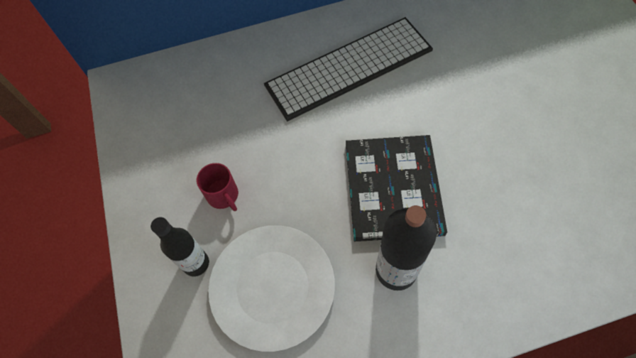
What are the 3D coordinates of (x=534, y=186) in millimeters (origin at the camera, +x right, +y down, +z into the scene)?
(488, 17, 1087)

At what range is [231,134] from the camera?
3.897 feet

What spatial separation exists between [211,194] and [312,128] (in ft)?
1.009

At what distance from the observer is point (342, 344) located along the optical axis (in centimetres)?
95.7

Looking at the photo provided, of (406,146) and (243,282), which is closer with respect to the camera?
(243,282)

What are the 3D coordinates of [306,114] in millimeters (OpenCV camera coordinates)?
(-29, -161, 1203)

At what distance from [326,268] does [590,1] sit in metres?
1.044

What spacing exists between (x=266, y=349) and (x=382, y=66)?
73.9cm

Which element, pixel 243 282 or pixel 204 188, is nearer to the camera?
pixel 243 282

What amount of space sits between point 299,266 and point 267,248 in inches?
3.17

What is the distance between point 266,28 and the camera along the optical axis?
1.336 m

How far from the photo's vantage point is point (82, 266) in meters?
2.037

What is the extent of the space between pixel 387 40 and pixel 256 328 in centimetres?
79.8

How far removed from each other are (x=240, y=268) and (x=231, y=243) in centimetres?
5.6

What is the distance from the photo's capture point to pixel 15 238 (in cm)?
210.8

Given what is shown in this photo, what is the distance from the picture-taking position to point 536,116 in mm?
1168

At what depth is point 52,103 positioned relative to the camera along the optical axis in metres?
2.427

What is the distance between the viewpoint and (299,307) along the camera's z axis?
0.989 m

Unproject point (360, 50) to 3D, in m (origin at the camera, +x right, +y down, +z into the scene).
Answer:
(0.111, -0.339, 1.265)

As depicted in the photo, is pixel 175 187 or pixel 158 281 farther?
pixel 175 187

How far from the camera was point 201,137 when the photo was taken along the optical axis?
46.78 inches
